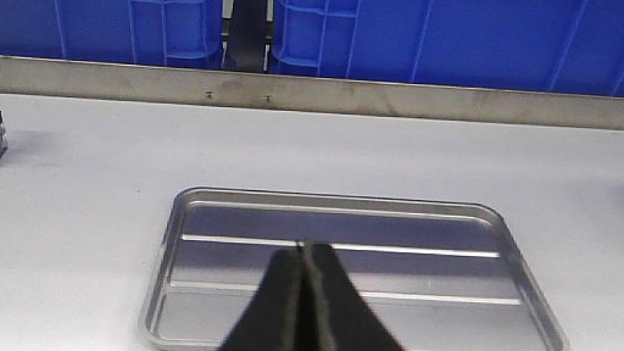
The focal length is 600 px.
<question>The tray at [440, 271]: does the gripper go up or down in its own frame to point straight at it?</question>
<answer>You'd move down.</answer>
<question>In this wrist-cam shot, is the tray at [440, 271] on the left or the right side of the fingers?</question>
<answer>Right, I think.</answer>
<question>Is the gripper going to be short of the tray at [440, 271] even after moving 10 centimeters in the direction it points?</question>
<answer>yep</answer>
